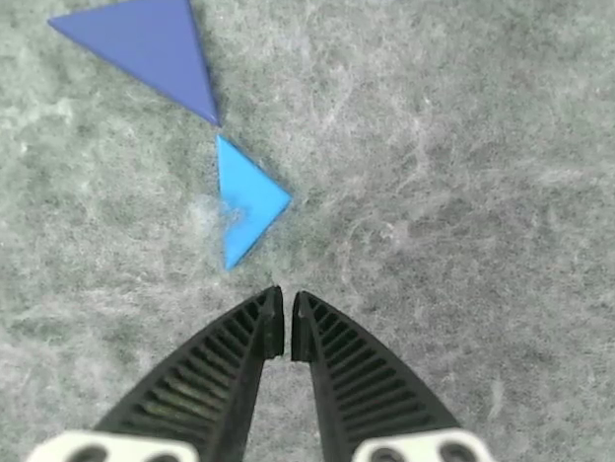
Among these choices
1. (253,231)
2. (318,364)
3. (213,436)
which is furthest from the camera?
(253,231)

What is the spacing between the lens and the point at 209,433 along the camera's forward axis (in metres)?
0.080

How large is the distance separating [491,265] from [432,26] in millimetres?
90

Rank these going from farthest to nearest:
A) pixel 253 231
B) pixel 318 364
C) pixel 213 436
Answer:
pixel 253 231 > pixel 318 364 > pixel 213 436

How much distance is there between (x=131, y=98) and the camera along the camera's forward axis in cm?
16.3

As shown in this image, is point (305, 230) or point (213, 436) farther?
point (305, 230)

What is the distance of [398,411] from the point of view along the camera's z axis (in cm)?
8.6

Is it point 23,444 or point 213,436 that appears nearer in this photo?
point 213,436

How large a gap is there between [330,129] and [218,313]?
0.079m

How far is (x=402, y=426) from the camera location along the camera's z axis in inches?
3.23

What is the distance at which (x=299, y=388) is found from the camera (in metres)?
0.164

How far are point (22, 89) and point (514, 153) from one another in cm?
18.1

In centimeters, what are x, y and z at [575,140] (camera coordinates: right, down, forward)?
(9.9, -3.3, 16.2)

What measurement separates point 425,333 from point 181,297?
90 mm

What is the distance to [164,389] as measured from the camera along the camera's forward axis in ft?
0.295

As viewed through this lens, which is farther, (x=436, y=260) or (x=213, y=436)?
(x=436, y=260)

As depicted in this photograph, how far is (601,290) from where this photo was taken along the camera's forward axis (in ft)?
0.535

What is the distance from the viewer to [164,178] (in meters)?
0.163

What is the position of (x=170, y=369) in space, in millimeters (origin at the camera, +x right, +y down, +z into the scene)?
(-29, 30, 96)

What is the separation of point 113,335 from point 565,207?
0.172 metres

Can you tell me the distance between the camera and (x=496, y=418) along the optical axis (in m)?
0.163

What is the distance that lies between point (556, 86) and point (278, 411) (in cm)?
15.7

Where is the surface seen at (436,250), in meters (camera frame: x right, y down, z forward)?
(0.047, 0.007, 0.163)
